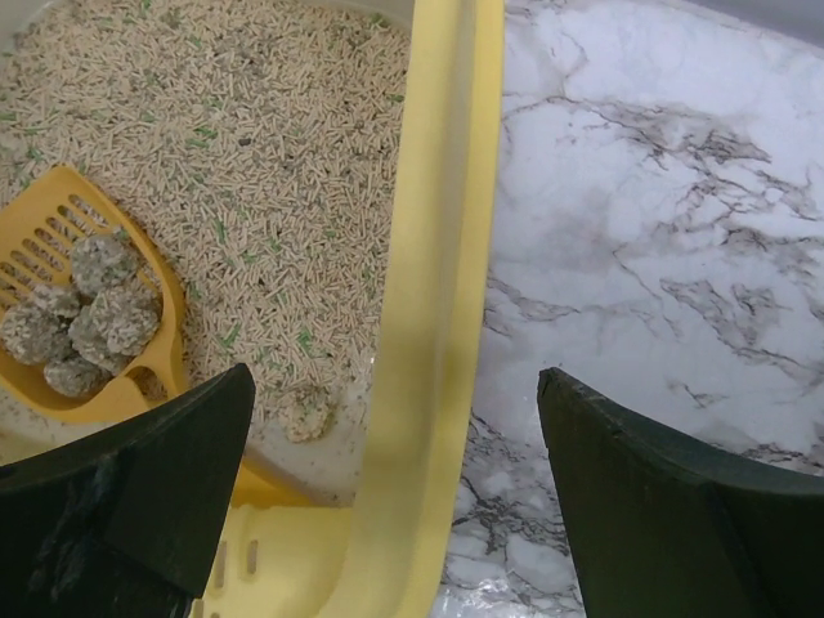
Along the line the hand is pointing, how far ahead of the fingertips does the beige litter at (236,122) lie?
The beige litter at (236,122): 0.174m.
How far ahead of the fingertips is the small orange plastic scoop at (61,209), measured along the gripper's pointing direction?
Roughly 0.131m.
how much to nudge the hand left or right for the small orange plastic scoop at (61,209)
0.181m left.
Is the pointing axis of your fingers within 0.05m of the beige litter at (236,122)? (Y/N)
N
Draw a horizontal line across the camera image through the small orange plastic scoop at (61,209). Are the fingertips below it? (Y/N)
Y.
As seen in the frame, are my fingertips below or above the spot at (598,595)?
The fingertips appear above the spot at (598,595) in the frame.
